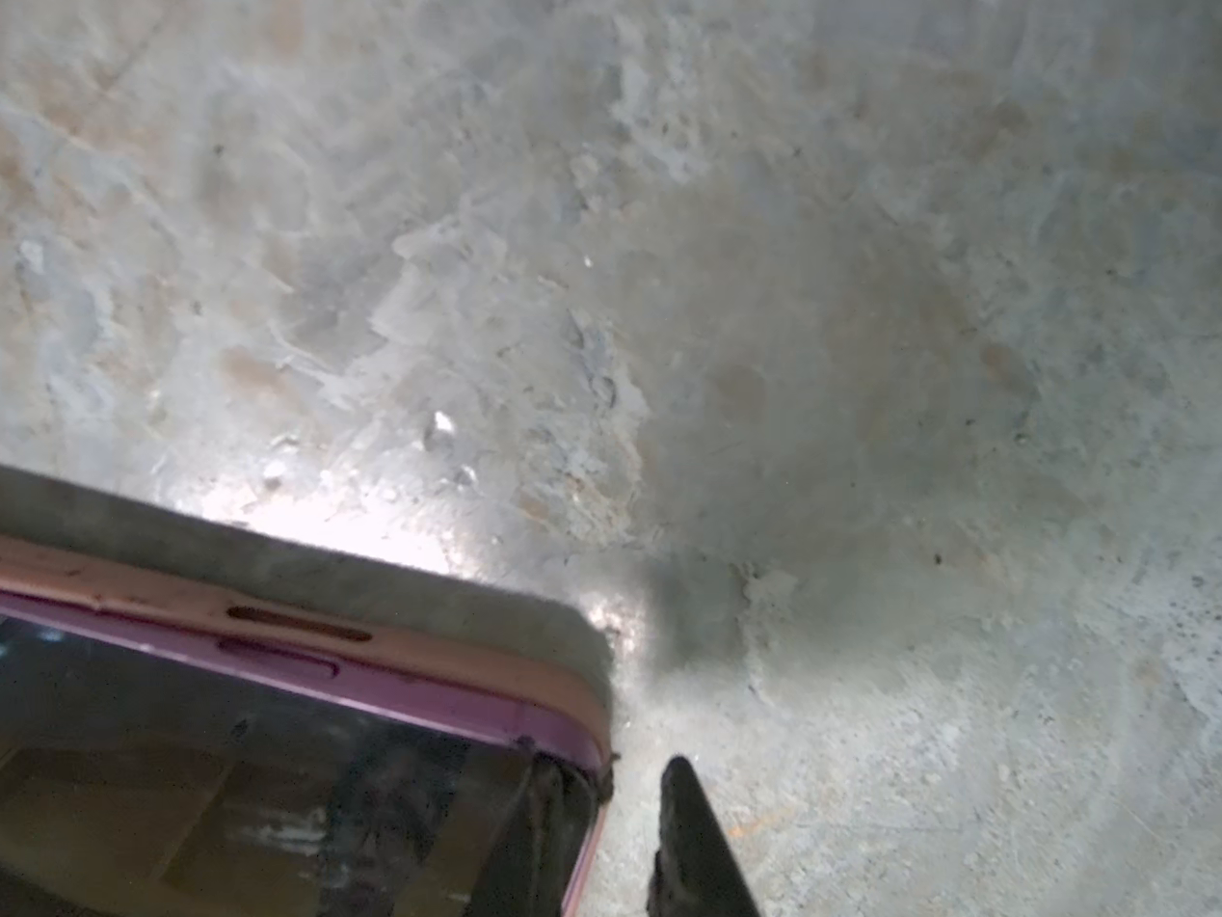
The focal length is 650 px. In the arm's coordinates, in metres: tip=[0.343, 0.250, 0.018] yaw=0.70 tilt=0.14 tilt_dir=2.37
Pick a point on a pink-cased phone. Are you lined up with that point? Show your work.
Pink-cased phone: pixel (467, 690)
Going straight down, the gripper lands at: (600, 746)
Offset right in the picture ≈ -0.019 m
Offset up in the picture ≈ 0.011 m
Picture right, in the arm's axes = (cos(yaw), sin(yaw)) = (cos(0.70), sin(0.70)) = (0.765, 0.644)
Picture up, in the arm's axes = (-sin(yaw), cos(yaw)) = (-0.644, 0.765)
Move = offset right × picture right + offset up × picture up = -0.019 × (0.765, 0.644) + 0.011 × (-0.644, 0.765) = (-0.022, -0.004) m
Target = tip + move = (0.343, 0.250) + (-0.022, -0.004) = (0.321, 0.246) m
Length of the move = √((-0.022)² + (-0.004)²) = 0.022 m
Lined up (within 0.02 m)? 0.022 ≥ 0.02, so no
